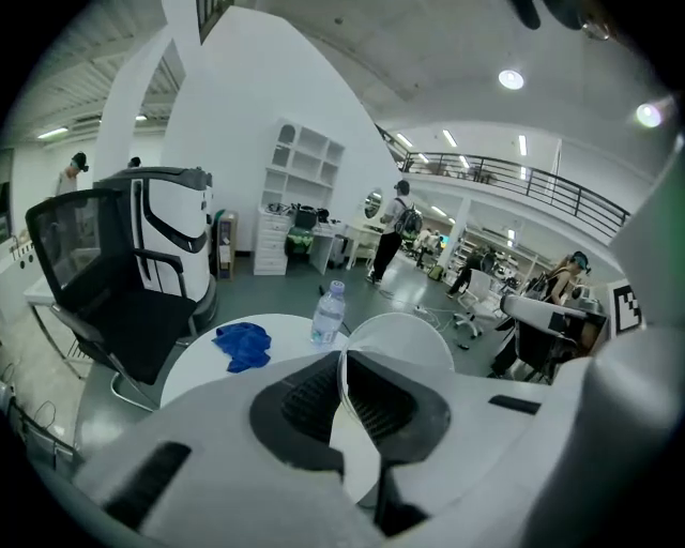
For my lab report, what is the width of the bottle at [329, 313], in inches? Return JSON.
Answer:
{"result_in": 2.5}
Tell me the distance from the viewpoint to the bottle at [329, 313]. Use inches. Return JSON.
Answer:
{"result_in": 13.8}
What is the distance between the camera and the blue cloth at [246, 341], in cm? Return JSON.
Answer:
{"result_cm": 31.1}
